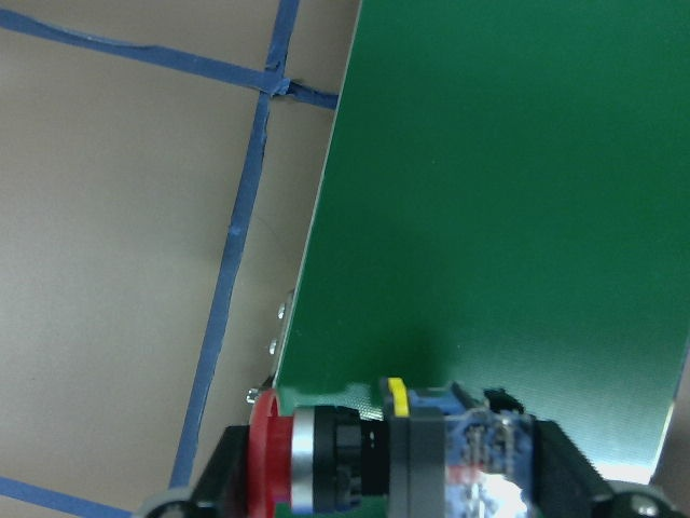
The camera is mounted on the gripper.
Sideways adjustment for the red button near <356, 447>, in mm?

10 mm to the left

